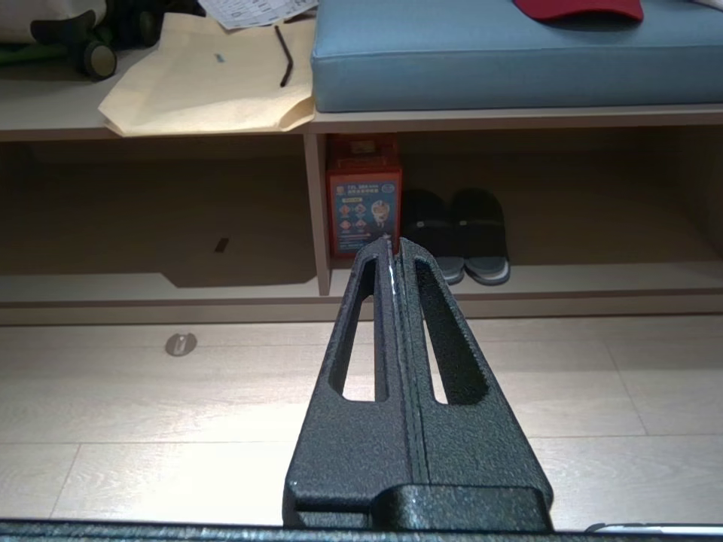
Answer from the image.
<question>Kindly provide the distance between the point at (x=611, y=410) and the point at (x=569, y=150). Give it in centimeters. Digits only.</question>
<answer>70.7</answer>
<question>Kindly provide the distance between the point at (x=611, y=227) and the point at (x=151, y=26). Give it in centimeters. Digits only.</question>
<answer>99.7</answer>
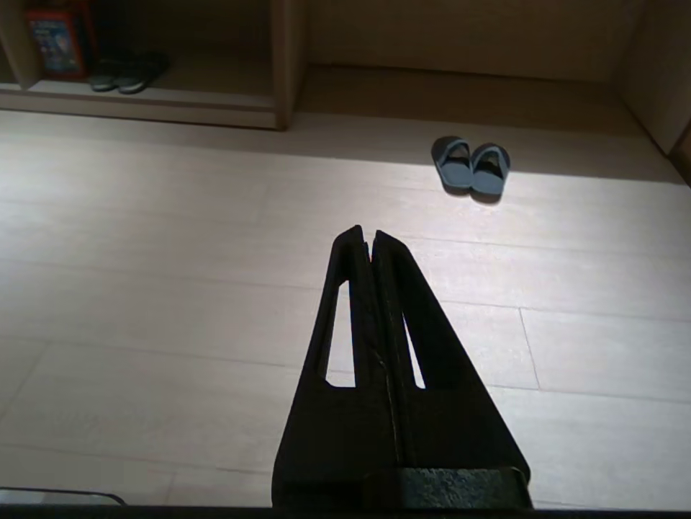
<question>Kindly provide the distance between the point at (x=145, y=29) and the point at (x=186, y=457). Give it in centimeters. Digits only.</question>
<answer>163.8</answer>
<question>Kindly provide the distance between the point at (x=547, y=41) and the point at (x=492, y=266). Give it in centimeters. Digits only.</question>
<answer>109.6</answer>
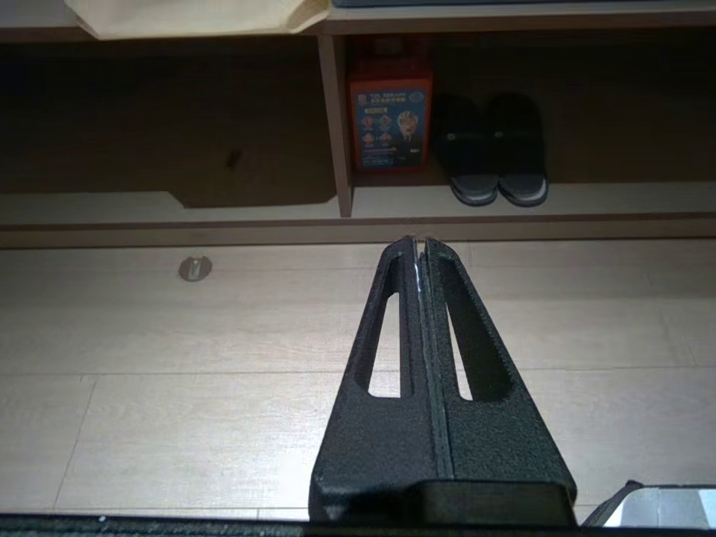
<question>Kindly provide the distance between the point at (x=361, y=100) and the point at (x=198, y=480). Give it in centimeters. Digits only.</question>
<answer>61.7</answer>
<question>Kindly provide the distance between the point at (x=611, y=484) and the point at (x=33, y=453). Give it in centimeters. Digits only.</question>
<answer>83.4</answer>
